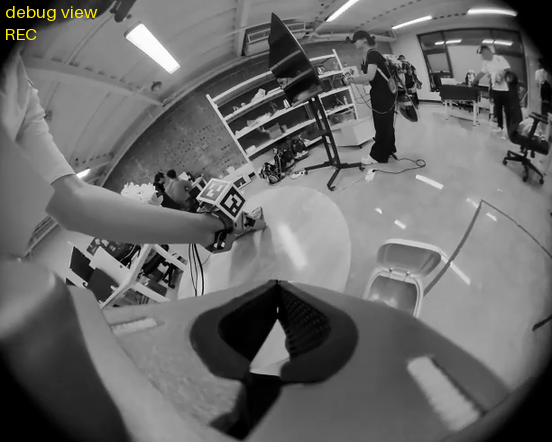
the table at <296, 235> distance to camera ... 33.9 centimeters.
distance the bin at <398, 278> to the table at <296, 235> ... 44.1 centimeters.
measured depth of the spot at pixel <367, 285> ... 43.4 centimeters.
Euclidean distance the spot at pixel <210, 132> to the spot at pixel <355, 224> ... 332.9 centimeters.
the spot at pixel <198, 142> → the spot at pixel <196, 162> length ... 47.3 centimeters.
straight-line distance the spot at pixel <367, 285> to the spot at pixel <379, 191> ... 112.9 centimeters.
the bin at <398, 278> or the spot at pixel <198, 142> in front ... The bin at <398, 278>.
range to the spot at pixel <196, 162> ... 283.4 centimeters.
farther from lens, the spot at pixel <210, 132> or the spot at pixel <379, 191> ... The spot at pixel <210, 132>.
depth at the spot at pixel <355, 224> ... 107.6 centimeters.
